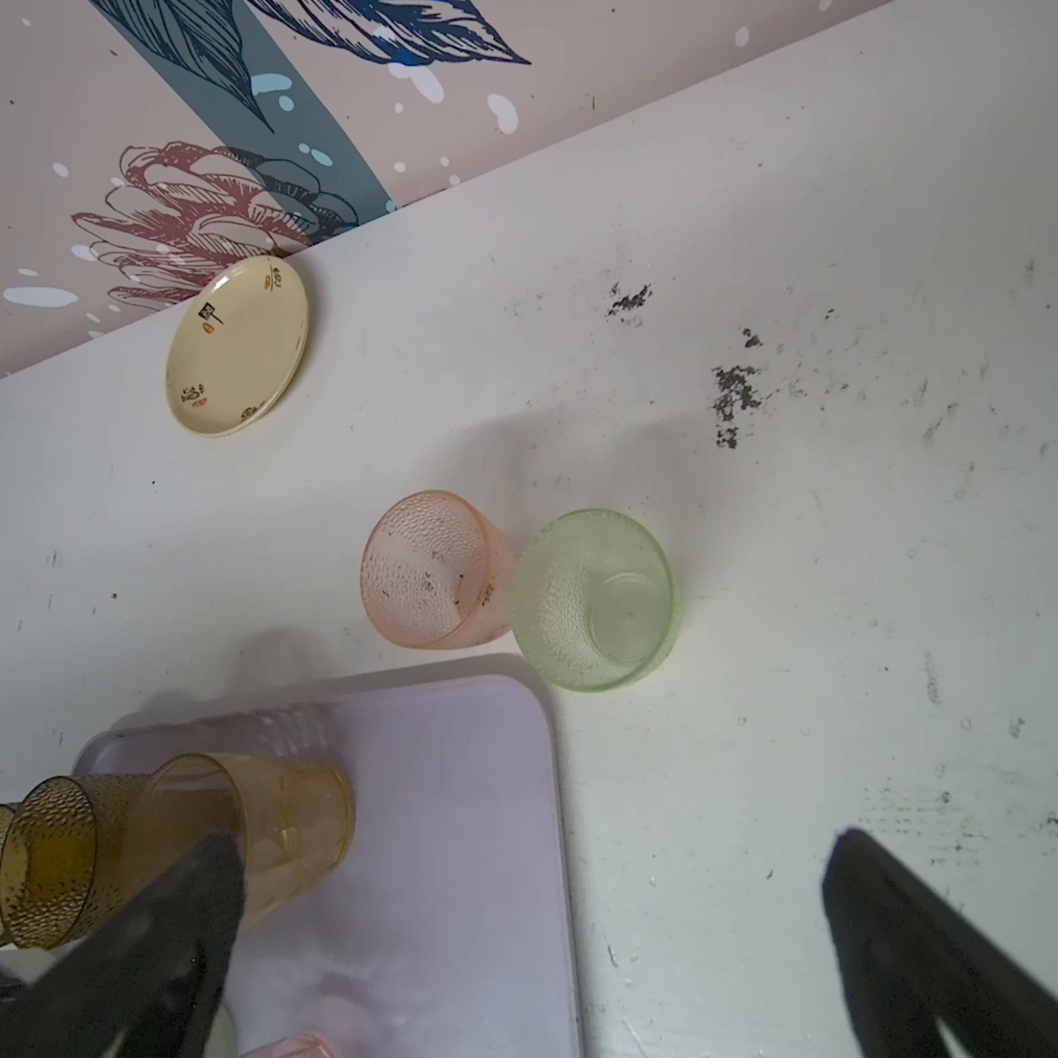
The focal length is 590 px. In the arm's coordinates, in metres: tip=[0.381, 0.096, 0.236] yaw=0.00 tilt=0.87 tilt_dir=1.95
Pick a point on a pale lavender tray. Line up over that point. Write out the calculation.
Pale lavender tray: at (417, 960)
Where the gripper would land: (718, 783)
Gap right in the image ≈ -0.164 m
Gap up in the image ≈ -0.088 m
Image right, in the arm's axes = (cos(yaw), sin(yaw)) = (cos(0.00), sin(0.00)) = (1.000, 0.000)
Image up, in the arm's axes = (-sin(yaw), cos(yaw)) = (0.000, 1.000)
Move = gap right × image right + gap up × image up = -0.164 × (1.000, 0.000) + (-0.088) × (0.000, 1.000) = (-0.164, -0.088) m
New position = tip + move = (0.381, 0.096) + (-0.164, -0.088) = (0.217, 0.008) m
Distance to move = √((-0.164)² + (-0.088)²) = 0.186 m
Lined up before the move (within 0.02 m)? 0.186 ≥ 0.02, so no
